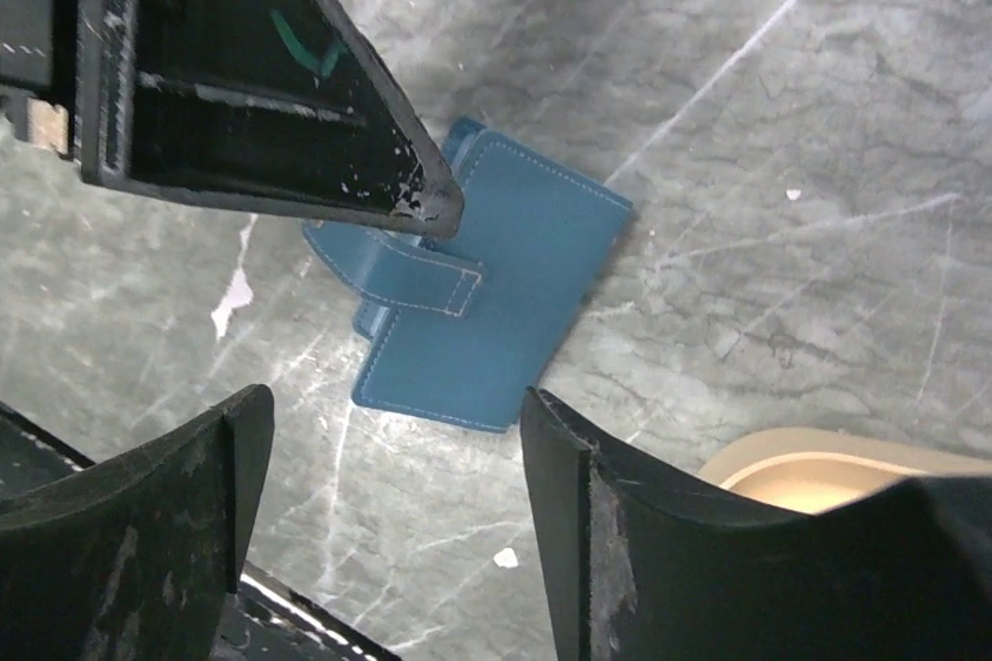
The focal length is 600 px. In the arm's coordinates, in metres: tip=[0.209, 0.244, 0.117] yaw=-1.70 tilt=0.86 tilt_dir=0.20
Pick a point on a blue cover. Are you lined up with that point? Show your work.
Blue cover: pixel (466, 313)
Going straight down, the gripper lands at: (479, 364)
Error right in the picture ≈ -0.003 m
Error up in the picture ≈ 0.020 m
Picture right, in the arm's axes = (cos(yaw), sin(yaw)) = (cos(-1.70), sin(-1.70)) = (-0.129, -0.992)
Picture up, in the arm's axes = (-sin(yaw), cos(yaw)) = (0.992, -0.129)
Move = error right × picture right + error up × picture up = -0.003 × (-0.129, -0.992) + 0.020 × (0.992, -0.129) = (0.020, 0.000) m
New position = tip + move = (0.209, 0.244) + (0.020, 0.000) = (0.229, 0.244) m
Length of the move = √(0.020² + 0.000²) = 0.02000 m
Lined up (within 0.02 m)? 0.02000 ≥ 0.02, so no
